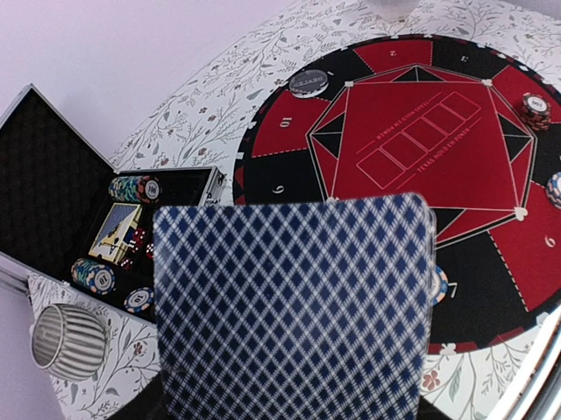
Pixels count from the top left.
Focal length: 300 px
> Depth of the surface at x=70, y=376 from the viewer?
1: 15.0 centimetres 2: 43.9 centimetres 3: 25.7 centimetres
3
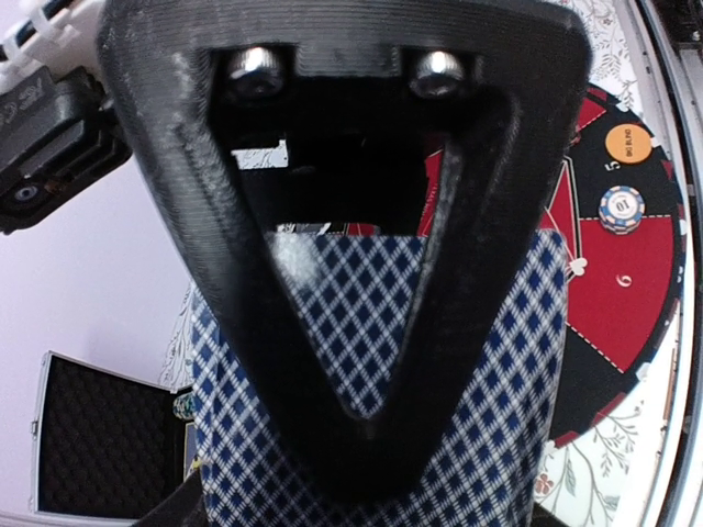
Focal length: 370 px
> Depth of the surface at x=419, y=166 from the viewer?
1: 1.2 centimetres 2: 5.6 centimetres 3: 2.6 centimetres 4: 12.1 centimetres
4
